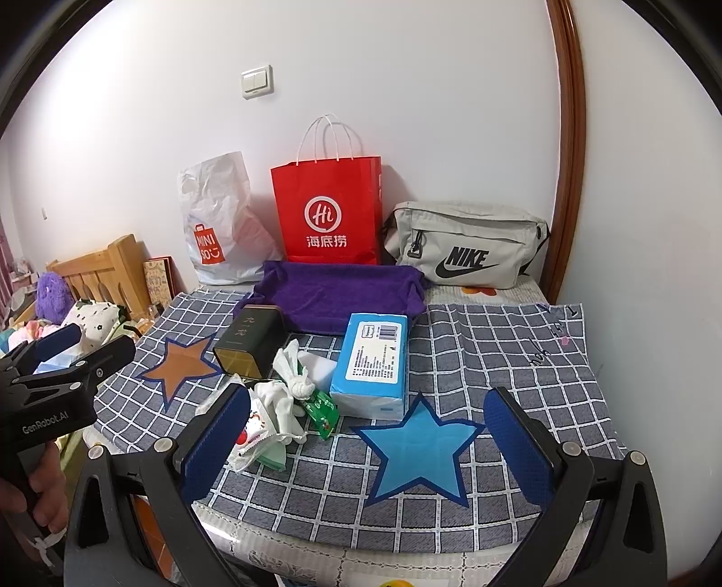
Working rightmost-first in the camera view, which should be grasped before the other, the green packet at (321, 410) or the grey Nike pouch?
The grey Nike pouch.
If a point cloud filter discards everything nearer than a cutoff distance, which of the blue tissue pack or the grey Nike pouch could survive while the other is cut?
The grey Nike pouch.
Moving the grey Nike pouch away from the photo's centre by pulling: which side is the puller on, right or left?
Right.
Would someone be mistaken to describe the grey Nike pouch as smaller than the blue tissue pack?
Yes.
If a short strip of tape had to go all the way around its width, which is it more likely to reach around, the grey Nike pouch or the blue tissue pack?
The blue tissue pack.
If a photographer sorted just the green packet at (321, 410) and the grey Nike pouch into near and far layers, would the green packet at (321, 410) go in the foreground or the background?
The foreground.
